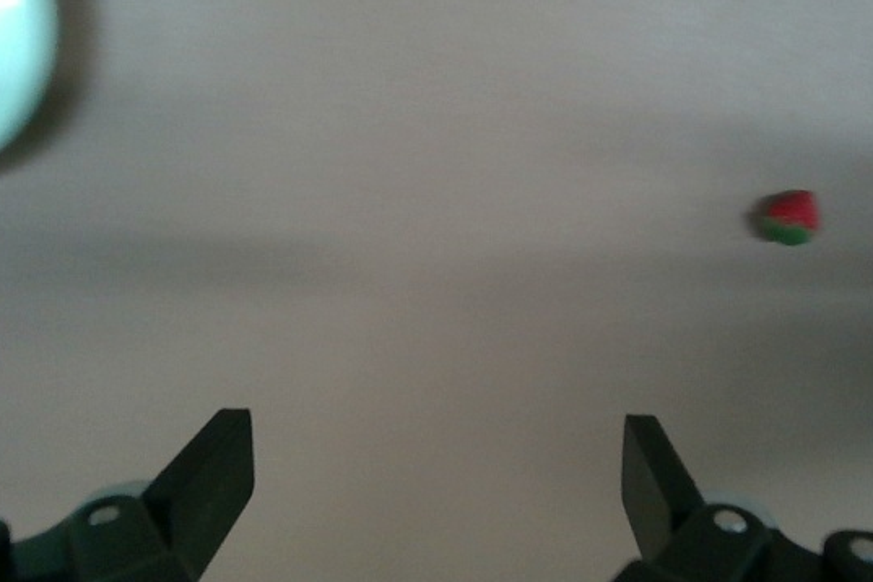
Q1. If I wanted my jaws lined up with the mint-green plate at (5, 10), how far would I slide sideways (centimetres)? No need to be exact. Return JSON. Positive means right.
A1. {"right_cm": -24}

